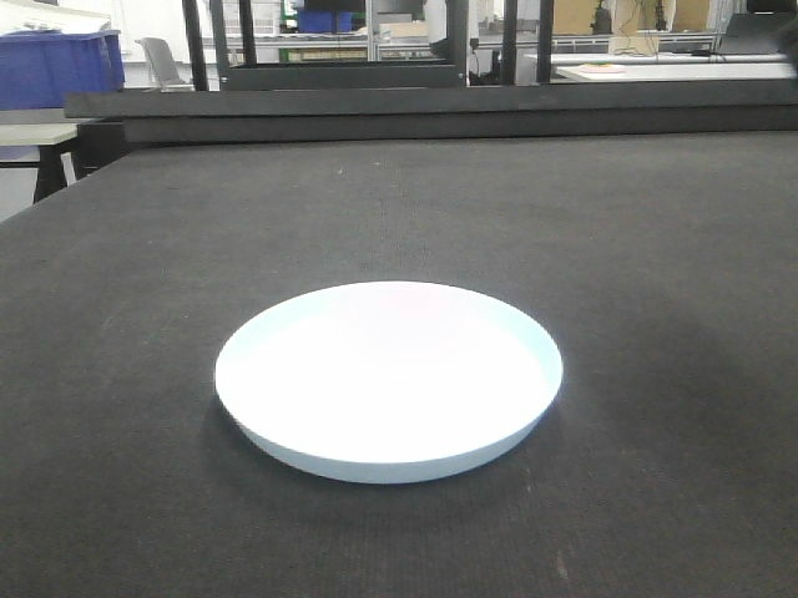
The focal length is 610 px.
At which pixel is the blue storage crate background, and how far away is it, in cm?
(39, 69), 154.7 cm
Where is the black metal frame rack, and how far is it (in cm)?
(252, 75), 175.5 cm
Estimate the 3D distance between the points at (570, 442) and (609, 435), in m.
0.021
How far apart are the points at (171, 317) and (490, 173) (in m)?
0.480
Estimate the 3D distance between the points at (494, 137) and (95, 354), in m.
0.759
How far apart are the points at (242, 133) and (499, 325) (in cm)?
76.4
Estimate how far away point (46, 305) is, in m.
0.453
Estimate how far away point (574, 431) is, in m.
0.304
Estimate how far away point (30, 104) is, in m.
1.552
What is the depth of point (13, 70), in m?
1.517
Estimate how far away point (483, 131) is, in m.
1.007
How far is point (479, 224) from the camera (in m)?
0.608
